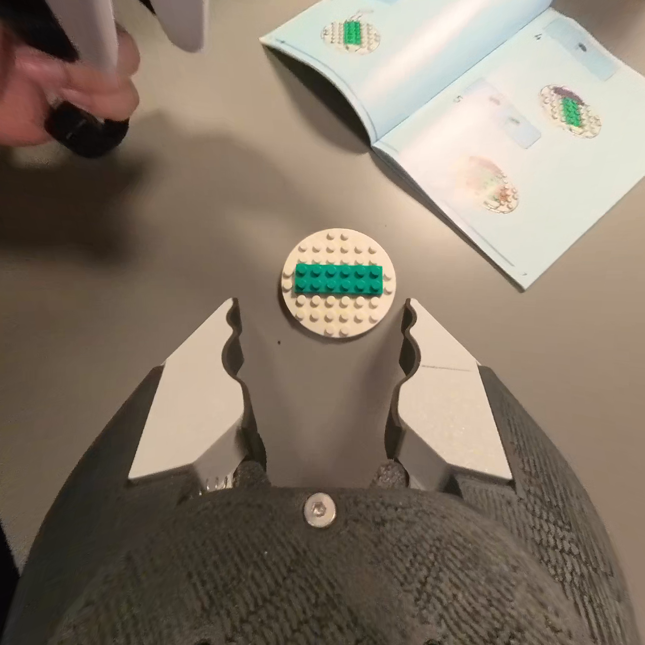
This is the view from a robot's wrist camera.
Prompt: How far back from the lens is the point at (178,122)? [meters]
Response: 0.179 meters

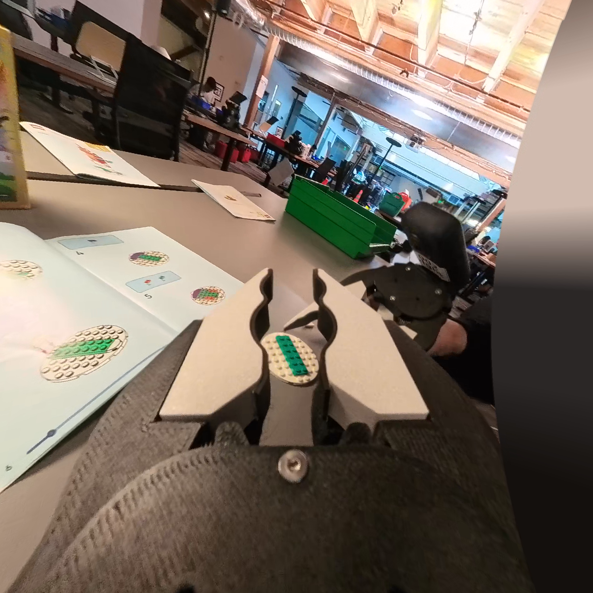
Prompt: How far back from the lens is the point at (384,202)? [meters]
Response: 4.122 meters

